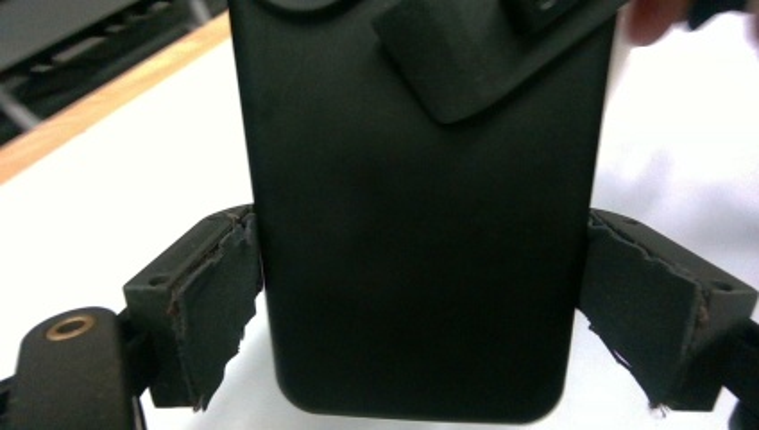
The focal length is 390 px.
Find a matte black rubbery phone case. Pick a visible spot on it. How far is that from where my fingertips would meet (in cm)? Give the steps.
Where the fingertips would meet: pixel (414, 237), depth ~ 11.2 cm
Matte black rubbery phone case: pixel (423, 111), depth ~ 7.8 cm
Forward = object depth - fingertip depth = 7.8 - 11.2 = -3.4 cm
Right of the fingertips ~ -0.2 cm
Down from the fingertips ~ -2.7 cm
Total distance = sqrt(forward**2 + right**2 + down**2) = sqrt((-3.4)**2 + (-0.2)**2 + (-2.7)**2) = 4.3 cm
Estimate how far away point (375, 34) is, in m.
0.075
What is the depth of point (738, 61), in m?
0.299
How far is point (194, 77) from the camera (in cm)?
37.0
